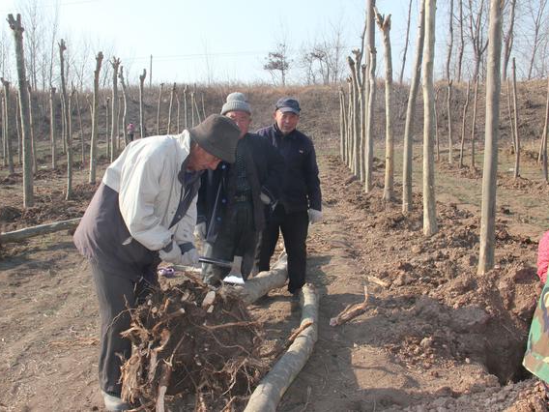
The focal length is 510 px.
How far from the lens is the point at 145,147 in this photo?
8.91 feet

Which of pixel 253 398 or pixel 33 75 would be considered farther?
pixel 33 75

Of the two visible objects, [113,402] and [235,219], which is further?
[235,219]

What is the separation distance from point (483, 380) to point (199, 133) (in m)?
2.33

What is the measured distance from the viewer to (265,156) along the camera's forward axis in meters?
4.38

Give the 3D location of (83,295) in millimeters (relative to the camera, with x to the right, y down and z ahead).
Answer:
(-1982, 928, 5314)

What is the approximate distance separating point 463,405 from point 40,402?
2.56 metres

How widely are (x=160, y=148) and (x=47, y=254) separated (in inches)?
192

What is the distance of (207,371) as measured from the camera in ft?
9.92

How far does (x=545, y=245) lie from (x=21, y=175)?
51.0 ft

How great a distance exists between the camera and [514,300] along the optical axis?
412 cm

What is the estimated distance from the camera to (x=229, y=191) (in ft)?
13.5

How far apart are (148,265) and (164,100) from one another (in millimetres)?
34861

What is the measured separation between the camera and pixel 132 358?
289cm

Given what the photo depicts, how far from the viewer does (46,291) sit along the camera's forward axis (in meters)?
5.47

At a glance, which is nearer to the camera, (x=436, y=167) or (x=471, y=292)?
(x=471, y=292)

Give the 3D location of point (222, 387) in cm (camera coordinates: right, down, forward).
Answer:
(-31, 107, 303)

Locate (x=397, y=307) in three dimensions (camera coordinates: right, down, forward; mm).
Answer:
(1041, 853, 4356)

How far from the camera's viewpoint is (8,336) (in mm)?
4291

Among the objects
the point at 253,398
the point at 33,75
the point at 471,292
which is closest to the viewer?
the point at 253,398

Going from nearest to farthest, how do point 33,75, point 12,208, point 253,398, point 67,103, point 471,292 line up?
point 253,398
point 471,292
point 12,208
point 67,103
point 33,75

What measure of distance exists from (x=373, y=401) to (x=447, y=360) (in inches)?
30.5

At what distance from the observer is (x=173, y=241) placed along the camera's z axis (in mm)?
2962
